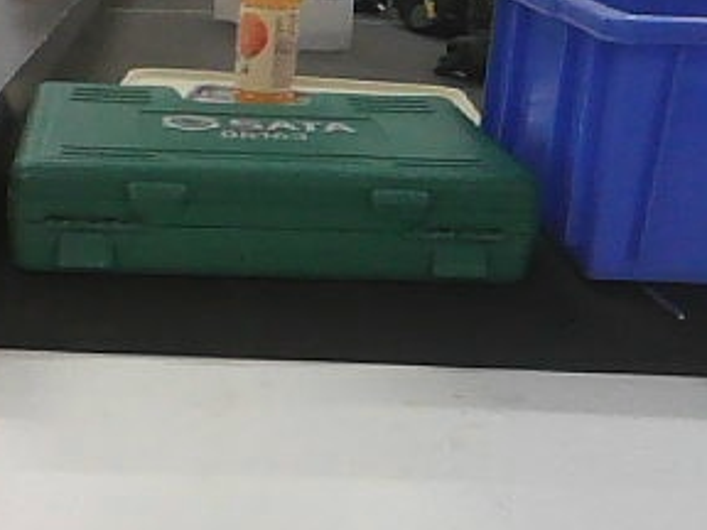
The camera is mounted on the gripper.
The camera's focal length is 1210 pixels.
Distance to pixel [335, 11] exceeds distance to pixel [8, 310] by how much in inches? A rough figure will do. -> 38
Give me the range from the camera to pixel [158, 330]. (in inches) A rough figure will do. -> 30
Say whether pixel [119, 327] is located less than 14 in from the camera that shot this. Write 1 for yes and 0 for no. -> 0
